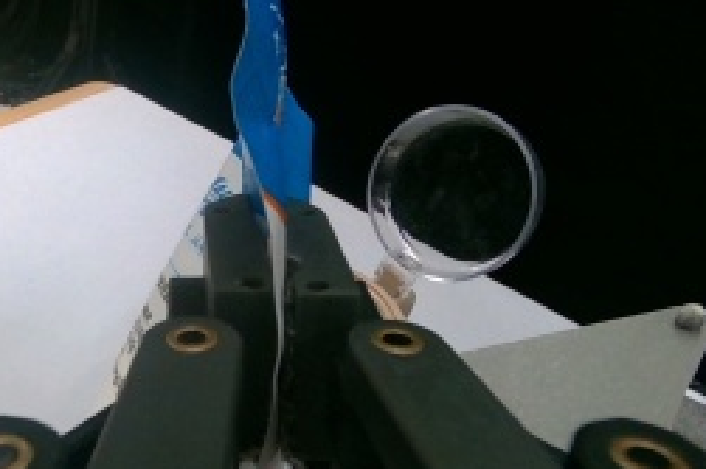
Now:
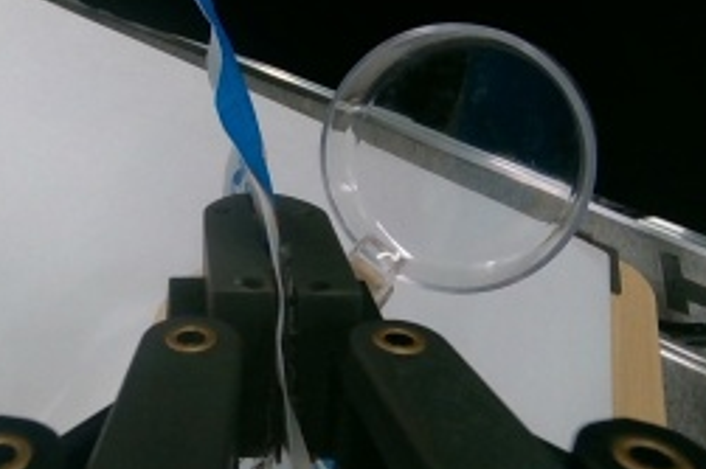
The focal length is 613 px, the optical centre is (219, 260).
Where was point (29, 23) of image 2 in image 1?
[161, 127]
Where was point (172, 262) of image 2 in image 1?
hidden
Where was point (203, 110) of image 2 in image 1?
hidden
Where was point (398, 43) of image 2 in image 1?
[421, 122]
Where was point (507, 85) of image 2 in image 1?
[489, 151]
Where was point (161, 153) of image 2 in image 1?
hidden
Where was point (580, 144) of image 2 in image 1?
[532, 185]
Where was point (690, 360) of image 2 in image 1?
out of view
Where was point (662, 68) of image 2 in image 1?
out of view
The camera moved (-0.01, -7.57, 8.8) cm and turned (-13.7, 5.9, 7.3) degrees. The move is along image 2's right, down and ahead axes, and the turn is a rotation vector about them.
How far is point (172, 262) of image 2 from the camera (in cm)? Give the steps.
Same point in image 1: hidden, so can't triangulate
Depth ~ 32.4 cm
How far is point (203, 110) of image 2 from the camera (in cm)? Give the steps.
Same point in image 1: hidden, so can't triangulate
Depth ~ 40.9 cm
